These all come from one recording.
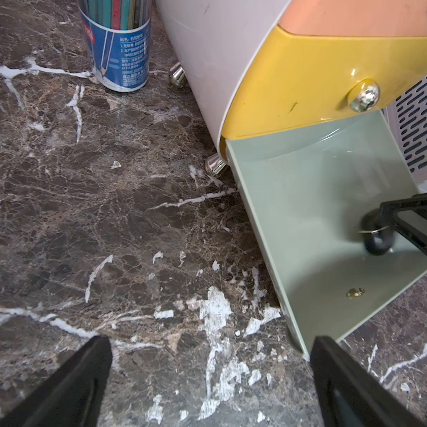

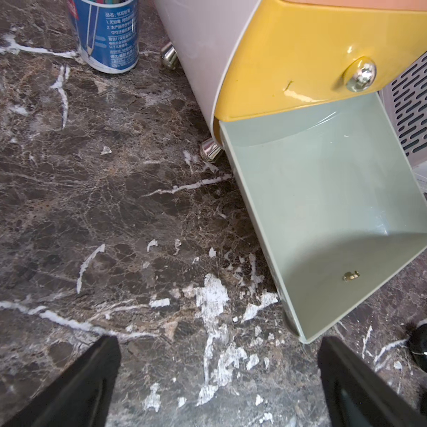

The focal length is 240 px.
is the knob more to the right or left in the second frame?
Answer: right
